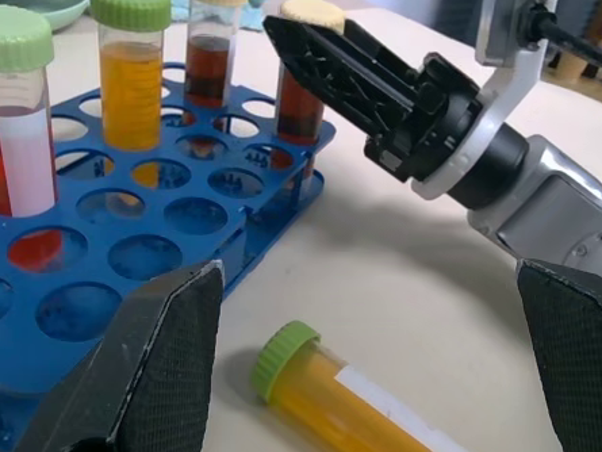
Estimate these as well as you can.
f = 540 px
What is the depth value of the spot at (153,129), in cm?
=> Approx. 27.2 centimeters.
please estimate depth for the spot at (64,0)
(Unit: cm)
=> Approx. 51.5 centimeters.
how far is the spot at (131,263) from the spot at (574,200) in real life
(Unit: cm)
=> Approx. 20.8 centimeters.
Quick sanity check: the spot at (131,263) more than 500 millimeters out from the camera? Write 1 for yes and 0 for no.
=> 0
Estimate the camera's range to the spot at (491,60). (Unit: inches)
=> Approx. 9.6 inches.
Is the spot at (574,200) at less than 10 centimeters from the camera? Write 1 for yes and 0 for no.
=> 0
